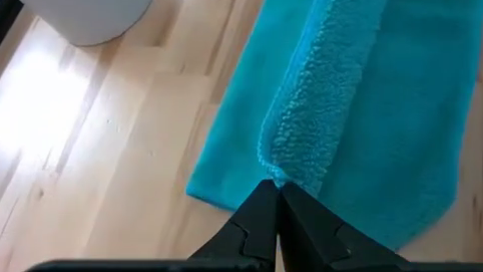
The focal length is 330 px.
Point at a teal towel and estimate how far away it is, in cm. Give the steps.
Location: (389, 31)
Edge pixels: (242, 54), (467, 109)
Size in pixels = √((467 - 242)² + (109 - 54)²) = 232 px
Real size ≈ 14.0 cm
Depth = focal length · real size / size in pixels = 330 · 14.0 / 232 = 19.9 cm
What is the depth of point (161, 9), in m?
0.27
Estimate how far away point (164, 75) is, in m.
0.24
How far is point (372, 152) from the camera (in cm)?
17.5
